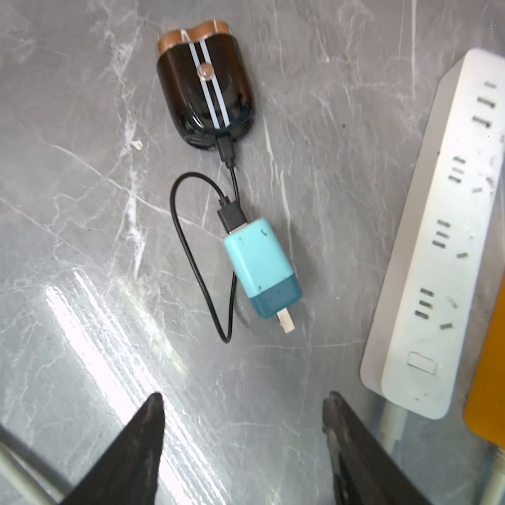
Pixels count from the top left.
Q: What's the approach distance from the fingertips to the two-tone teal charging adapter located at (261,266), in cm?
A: 6.3 cm
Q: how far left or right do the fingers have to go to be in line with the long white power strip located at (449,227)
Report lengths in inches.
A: 4.8 in right
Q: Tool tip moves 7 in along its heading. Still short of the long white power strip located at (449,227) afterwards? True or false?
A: false
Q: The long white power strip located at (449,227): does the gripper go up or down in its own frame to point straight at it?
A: up
